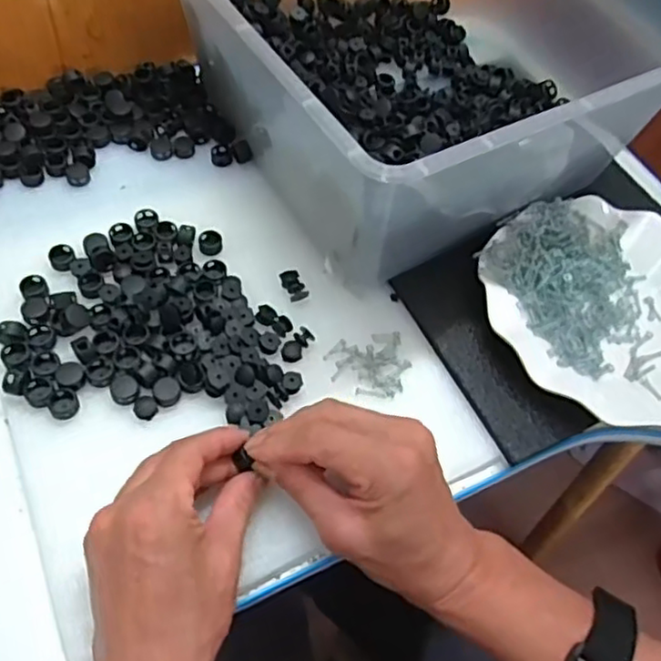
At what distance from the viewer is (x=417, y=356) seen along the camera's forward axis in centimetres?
44.7

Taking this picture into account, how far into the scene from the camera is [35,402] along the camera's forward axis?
396mm

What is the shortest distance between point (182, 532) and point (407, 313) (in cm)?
22.4

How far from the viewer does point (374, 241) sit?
0.416 m

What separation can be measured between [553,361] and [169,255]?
0.271 metres

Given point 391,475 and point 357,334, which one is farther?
point 357,334

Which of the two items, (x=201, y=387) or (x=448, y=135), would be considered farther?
(x=448, y=135)

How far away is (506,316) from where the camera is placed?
44.7 cm

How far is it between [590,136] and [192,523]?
44.6 centimetres

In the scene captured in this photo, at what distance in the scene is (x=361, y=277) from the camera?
47.6 centimetres

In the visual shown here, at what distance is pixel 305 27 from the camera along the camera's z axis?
55.3 cm

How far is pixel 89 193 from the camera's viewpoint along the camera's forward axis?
1.594ft

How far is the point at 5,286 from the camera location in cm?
43.9

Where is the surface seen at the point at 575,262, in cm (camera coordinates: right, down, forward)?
(17.5, -4.9, 46.9)

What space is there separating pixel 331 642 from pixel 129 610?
2.300 feet

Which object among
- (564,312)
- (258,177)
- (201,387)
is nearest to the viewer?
(201,387)

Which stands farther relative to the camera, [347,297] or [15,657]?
[347,297]

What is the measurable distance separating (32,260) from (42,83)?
0.193 m

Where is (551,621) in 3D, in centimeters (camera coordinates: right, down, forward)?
(11.2, 14.7, 34.3)

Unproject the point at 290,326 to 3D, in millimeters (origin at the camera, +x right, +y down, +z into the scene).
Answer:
(-26, -3, 441)

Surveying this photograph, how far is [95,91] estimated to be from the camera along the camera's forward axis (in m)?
0.538

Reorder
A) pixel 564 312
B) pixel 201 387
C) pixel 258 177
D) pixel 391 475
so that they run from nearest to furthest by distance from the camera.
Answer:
pixel 391 475
pixel 201 387
pixel 564 312
pixel 258 177

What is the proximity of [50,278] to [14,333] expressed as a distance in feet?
0.160
